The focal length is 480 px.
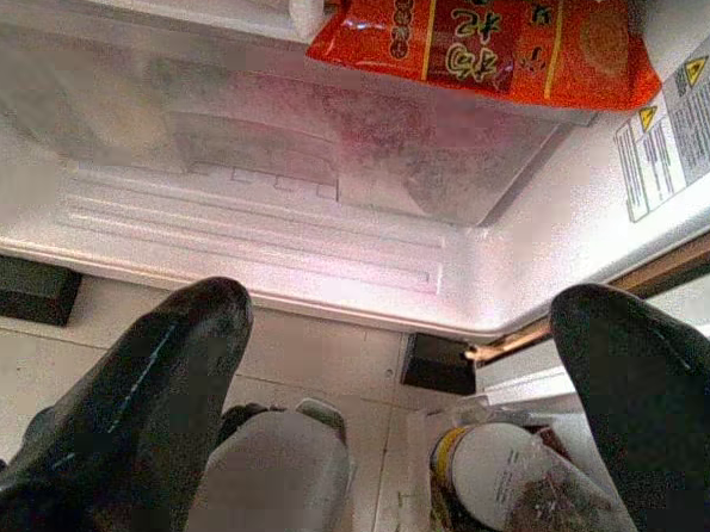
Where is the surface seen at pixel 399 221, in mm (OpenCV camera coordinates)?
(53, -54, 578)

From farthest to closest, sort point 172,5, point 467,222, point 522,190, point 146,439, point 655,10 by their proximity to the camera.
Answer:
point 467,222 → point 522,190 → point 172,5 → point 655,10 → point 146,439

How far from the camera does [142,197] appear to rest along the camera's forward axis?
1.846ft

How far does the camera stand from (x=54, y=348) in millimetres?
595

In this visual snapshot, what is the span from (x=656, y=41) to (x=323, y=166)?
32.8 centimetres

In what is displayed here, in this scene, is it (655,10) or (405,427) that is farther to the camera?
(405,427)

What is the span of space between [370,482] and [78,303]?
427 millimetres

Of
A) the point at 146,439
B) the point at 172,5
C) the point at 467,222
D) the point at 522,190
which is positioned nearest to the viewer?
the point at 146,439

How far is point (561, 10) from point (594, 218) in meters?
0.12

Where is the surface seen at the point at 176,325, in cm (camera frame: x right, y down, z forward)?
(-2.8, 0.9, 7.4)

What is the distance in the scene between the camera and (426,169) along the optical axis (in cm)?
47.7

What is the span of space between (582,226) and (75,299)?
0.59 metres

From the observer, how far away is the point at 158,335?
0.235ft

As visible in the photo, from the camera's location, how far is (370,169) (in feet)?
1.63

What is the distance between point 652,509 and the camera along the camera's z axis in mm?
75

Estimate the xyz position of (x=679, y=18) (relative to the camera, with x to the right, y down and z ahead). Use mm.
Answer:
(159, -122, 230)

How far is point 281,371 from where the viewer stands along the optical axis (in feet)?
1.99

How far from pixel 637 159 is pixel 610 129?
0.118 ft

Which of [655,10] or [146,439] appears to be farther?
[655,10]

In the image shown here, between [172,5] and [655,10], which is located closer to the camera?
[655,10]

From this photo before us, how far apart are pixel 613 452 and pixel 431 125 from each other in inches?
13.94

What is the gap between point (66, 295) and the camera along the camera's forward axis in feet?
1.96

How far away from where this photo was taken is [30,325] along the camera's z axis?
59.9 cm
